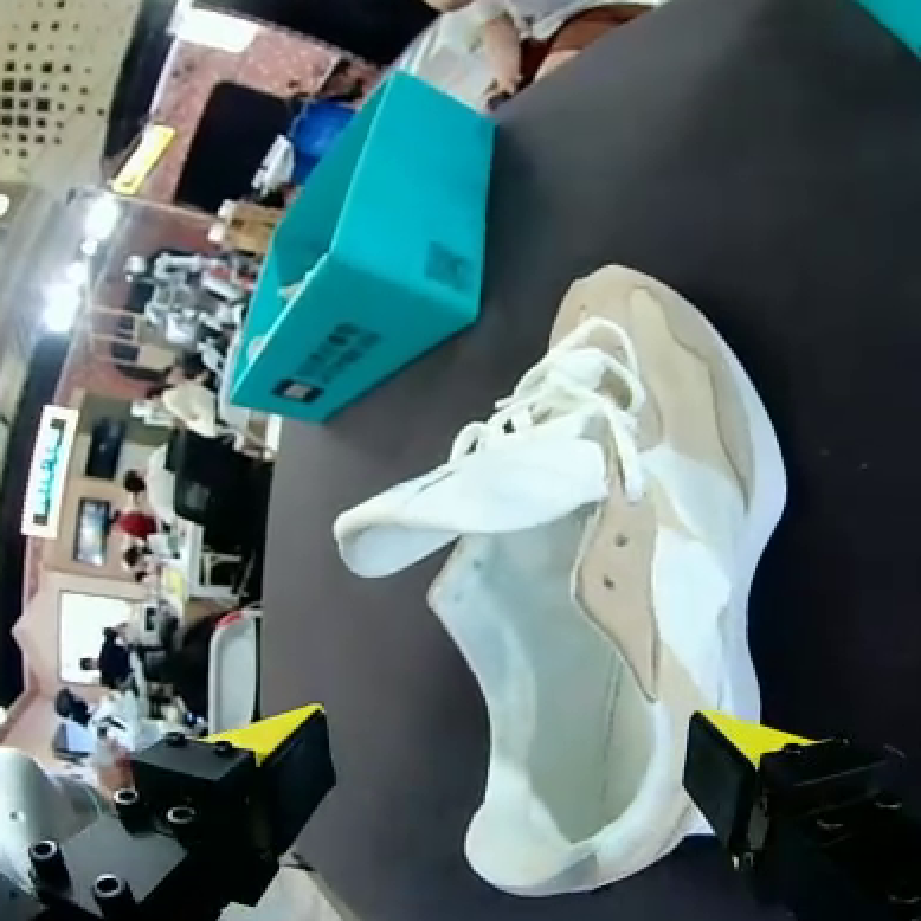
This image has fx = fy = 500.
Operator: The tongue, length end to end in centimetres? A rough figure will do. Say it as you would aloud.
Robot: Nine centimetres.
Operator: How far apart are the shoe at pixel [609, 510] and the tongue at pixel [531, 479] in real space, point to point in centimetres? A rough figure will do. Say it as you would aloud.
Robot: Three centimetres.
